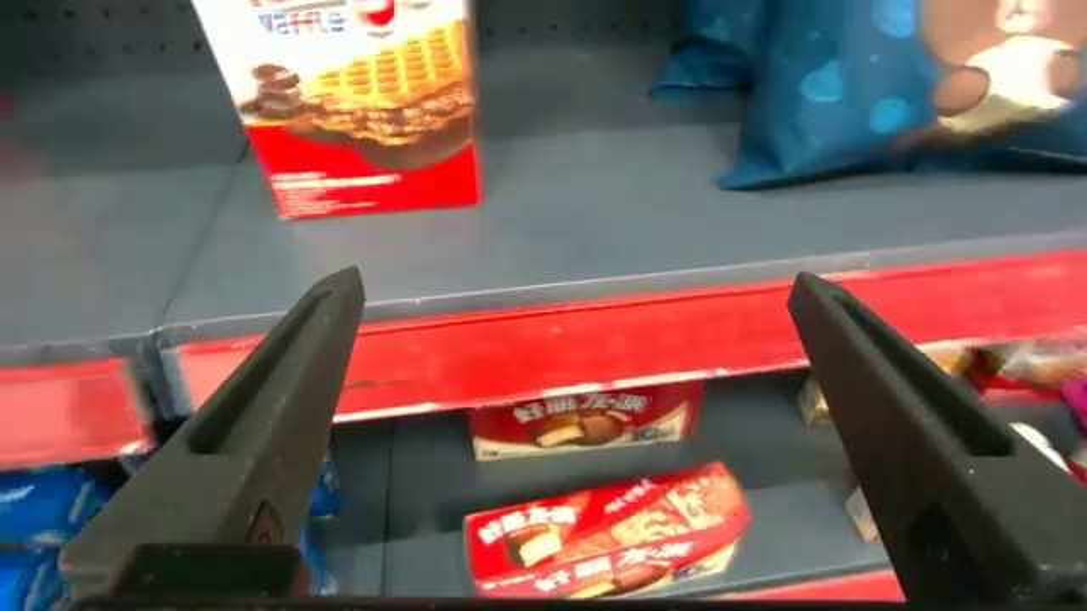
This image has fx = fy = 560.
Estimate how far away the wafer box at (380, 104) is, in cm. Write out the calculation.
Actual size ≈ 10.7 cm
Endpoints: (239, 110), (478, 101)
Size in pixels = √((478 − 239)² + (110 − 101)²) = 239 px
Depth = focal length × actual size / size in pixels = 560 × 10.7 / 239 = 25.1 cm
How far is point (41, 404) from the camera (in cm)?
21.8
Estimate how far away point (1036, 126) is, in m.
0.255
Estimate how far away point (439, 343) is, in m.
0.233
